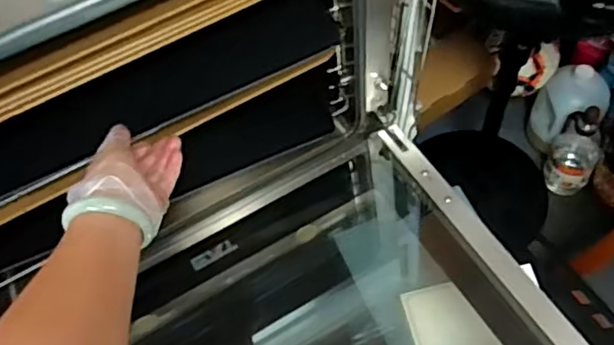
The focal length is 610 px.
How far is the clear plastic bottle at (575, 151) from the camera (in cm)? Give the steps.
Opposite edges: (595, 106), (556, 194)
Actual size: about 23.7 cm
Size in pixels = sqrt((595 - 556)^2 + (194 - 106)^2) = 96 px
Depth = focal length * actual size / size in pixels = 610 * 23.7 / 96 = 150.6 cm
